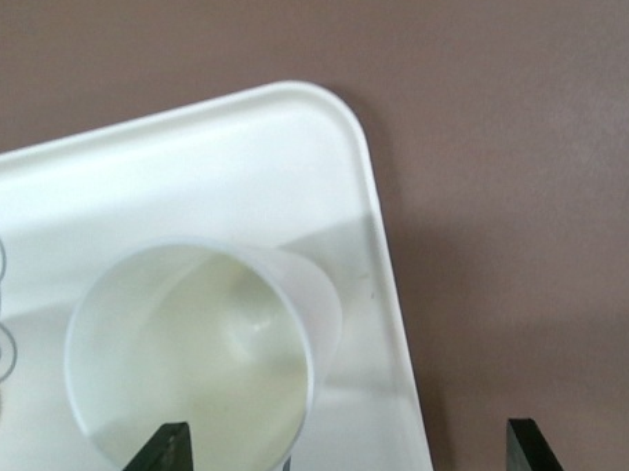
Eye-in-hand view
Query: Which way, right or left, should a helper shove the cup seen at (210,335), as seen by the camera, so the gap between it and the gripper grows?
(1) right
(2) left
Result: 2
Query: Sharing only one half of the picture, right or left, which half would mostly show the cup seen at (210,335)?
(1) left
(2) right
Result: 1
